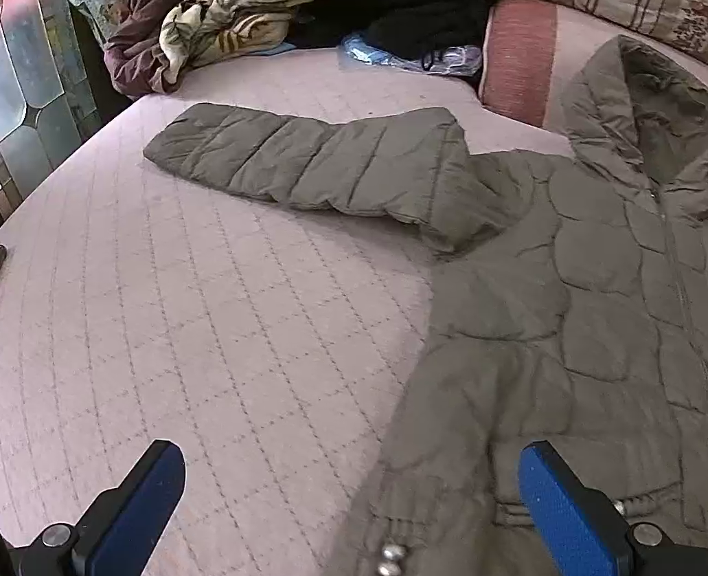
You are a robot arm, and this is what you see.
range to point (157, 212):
39.9 centimeters.
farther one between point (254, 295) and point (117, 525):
Point (254, 295).
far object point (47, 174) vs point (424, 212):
Point (47, 174).
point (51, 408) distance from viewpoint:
24.7 centimeters.
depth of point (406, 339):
30.7 centimeters.
